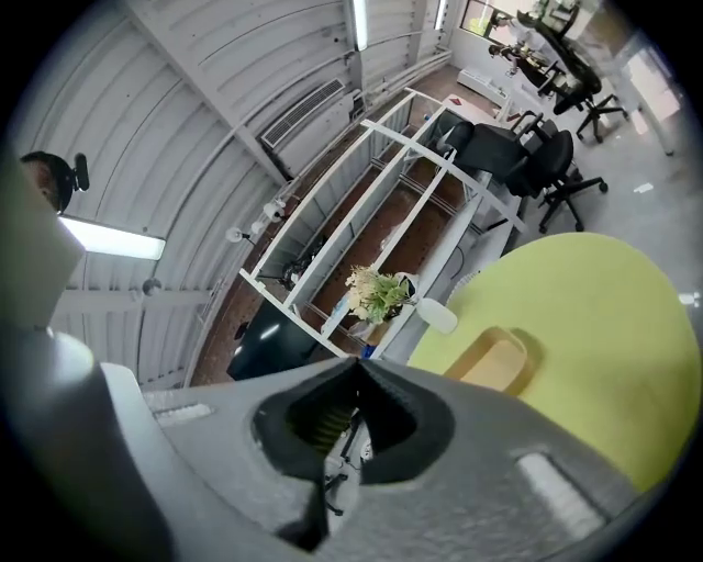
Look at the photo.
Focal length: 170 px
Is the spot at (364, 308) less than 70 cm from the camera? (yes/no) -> yes
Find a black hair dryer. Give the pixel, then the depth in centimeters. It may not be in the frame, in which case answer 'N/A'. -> N/A
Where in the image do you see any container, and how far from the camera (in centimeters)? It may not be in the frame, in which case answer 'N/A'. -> (491, 357), 26 cm
